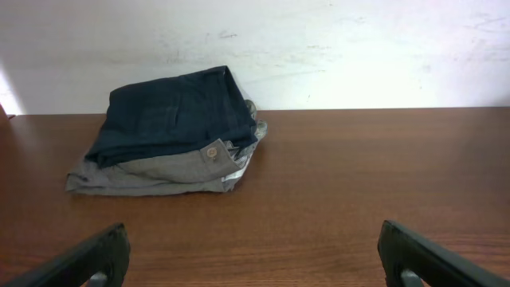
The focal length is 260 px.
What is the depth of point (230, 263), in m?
0.28
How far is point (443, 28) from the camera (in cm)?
54.2
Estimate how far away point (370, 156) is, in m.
0.45
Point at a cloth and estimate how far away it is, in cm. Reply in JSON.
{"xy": [170, 114], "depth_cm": 43.9}
